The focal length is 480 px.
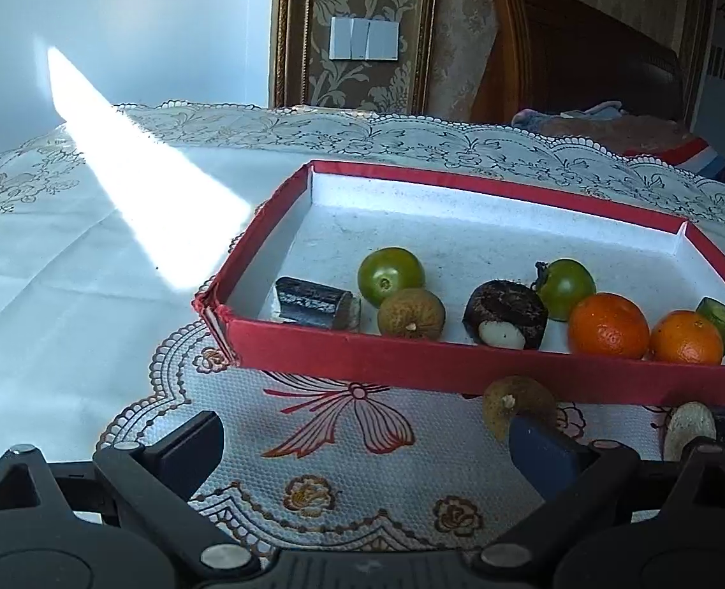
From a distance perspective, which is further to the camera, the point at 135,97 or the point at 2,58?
the point at 135,97

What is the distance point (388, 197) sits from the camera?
341 millimetres

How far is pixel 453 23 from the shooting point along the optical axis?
1.050 metres

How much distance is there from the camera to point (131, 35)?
0.668m

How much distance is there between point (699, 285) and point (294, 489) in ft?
1.060

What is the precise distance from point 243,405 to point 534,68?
1255mm

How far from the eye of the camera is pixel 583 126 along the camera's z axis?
43.77 inches

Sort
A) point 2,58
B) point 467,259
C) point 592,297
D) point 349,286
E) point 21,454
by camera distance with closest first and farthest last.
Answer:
point 21,454
point 592,297
point 349,286
point 467,259
point 2,58

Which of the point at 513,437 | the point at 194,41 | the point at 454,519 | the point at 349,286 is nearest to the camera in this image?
the point at 513,437

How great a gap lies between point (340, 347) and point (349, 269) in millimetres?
102

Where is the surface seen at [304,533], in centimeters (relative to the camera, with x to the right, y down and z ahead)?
(-1.9, 7.7, 14.0)

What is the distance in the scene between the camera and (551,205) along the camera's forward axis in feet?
1.092

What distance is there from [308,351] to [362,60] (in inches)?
34.57

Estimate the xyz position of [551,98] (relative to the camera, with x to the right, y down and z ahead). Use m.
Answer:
(0.540, -0.565, 1.214)

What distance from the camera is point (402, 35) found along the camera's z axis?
0.930m

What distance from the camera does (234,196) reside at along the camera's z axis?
35.4 cm

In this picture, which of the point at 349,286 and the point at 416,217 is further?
the point at 416,217

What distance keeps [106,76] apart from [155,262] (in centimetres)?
64.1

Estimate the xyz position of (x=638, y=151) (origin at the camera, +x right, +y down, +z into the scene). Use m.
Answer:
(0.767, -0.402, 1.127)

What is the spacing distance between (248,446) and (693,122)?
12.386 feet

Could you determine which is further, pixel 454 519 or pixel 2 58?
pixel 2 58

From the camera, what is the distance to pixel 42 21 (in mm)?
557

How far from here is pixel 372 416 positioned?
0.187m
